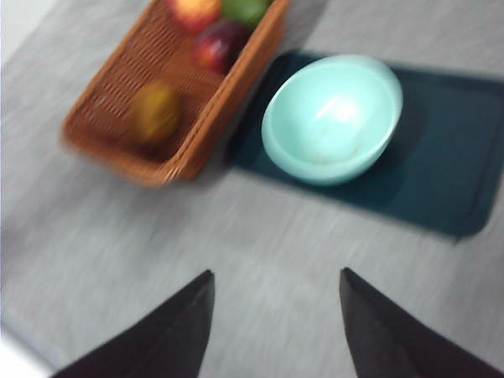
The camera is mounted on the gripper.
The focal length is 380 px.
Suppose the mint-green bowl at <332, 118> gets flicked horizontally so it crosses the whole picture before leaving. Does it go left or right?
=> left
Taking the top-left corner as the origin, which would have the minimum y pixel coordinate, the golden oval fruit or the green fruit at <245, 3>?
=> the green fruit
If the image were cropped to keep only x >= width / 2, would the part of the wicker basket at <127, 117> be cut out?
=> yes
